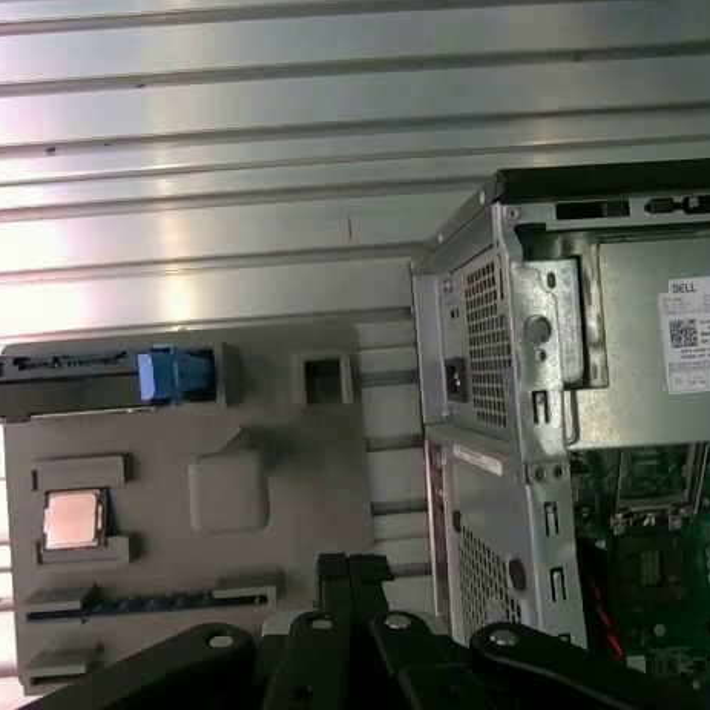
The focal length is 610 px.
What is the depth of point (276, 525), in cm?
36.7
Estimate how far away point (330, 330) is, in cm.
37.7
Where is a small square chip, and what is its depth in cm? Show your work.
Position in the image: (75, 520)
Edges: (43, 519), (103, 519)
Apparent span = 103 - 43 = 60 px
Actual span ≈ 3.5 cm
Distance = focal length · actual span / apparent span = 610 · 3.5 / 60 = 35.6 cm
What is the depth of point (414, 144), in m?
0.386
